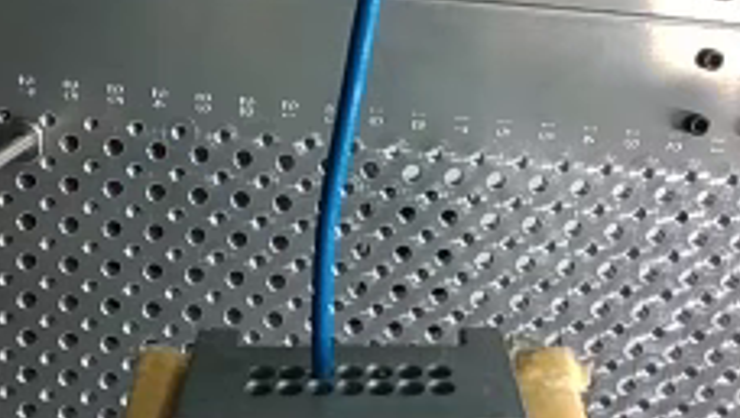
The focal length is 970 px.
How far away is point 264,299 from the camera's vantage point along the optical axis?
0.476m

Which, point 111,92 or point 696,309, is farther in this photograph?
point 696,309

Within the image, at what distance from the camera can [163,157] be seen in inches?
17.91

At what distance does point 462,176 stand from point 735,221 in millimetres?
133

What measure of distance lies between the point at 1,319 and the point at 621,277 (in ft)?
0.998

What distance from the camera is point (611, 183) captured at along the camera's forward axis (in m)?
0.466

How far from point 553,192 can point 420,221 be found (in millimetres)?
64

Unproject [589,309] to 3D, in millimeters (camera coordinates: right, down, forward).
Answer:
(108, 50, 483)

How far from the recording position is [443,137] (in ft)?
1.500

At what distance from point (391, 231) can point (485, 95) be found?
0.079 meters

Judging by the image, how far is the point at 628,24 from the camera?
446mm

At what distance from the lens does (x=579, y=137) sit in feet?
1.507

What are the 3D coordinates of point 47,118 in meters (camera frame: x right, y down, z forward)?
(-0.149, -0.042, 0.450)

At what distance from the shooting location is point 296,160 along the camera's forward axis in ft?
1.500

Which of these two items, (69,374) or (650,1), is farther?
(69,374)

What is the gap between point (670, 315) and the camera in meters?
0.486

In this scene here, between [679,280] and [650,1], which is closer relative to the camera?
[650,1]
